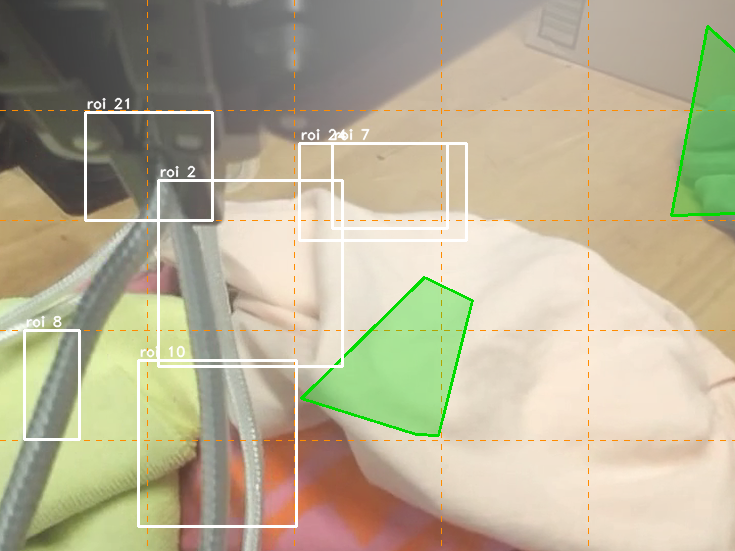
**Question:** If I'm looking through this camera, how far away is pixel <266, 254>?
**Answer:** Roughly 31.3 cm.

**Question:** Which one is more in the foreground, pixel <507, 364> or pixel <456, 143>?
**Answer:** Pixel <507, 364>.

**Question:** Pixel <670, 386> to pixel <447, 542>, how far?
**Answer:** Roughly 10.4 cm.

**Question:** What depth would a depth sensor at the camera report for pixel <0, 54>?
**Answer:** Roughly 9.3 cm.

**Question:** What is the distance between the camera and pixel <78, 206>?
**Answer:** Roughly 45.8 cm.

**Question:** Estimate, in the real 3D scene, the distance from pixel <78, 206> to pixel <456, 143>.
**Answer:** Roughly 26.5 cm.

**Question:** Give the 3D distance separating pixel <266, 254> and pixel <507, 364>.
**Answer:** Roughly 10.8 cm.

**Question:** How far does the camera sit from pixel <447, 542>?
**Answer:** Roughly 27.2 cm.

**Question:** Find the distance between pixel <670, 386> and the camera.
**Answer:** Roughly 29.3 cm.

